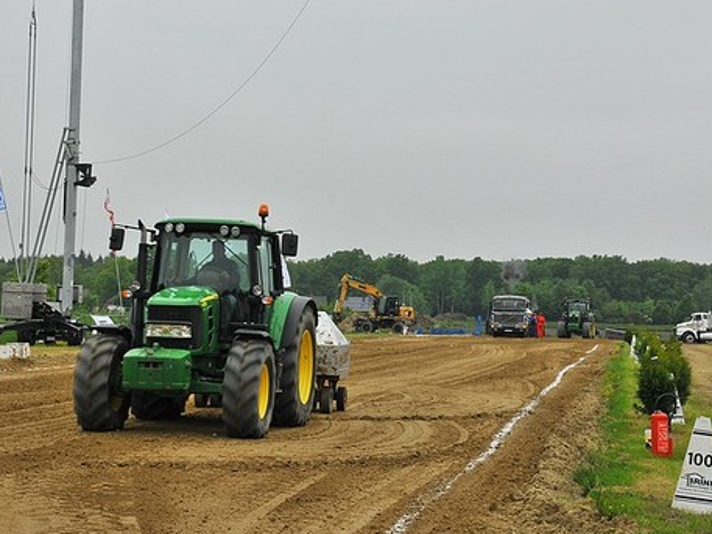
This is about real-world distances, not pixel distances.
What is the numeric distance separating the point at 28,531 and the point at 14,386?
1339 centimetres

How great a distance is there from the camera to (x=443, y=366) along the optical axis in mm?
31828

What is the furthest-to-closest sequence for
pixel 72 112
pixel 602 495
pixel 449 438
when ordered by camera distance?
pixel 72 112 > pixel 449 438 > pixel 602 495

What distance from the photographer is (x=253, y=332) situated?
13.2 meters

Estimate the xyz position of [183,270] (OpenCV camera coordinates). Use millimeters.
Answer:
(-2199, 40, 13891)

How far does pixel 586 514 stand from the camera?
9353 millimetres

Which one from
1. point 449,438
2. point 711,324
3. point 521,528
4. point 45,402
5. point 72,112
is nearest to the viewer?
point 521,528

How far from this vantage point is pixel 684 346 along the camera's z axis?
2390 inches

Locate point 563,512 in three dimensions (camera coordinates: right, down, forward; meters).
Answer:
(1.75, 2.08, 9.38)

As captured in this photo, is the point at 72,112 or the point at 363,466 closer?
the point at 363,466

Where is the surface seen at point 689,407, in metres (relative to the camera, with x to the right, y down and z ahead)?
(6.21, 2.62, 20.76)

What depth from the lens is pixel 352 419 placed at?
1611cm

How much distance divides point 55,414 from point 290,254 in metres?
4.12

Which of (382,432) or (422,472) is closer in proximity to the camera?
(422,472)

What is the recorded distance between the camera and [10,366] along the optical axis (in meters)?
26.7

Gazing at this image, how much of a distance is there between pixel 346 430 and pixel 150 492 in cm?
574

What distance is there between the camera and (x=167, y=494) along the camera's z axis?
9131 millimetres

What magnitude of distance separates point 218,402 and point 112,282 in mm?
53640

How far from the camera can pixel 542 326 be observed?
235ft

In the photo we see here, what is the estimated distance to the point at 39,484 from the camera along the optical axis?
365 inches

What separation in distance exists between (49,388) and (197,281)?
745 cm

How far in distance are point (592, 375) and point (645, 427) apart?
1273 cm

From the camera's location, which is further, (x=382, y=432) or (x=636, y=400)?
(x=636, y=400)
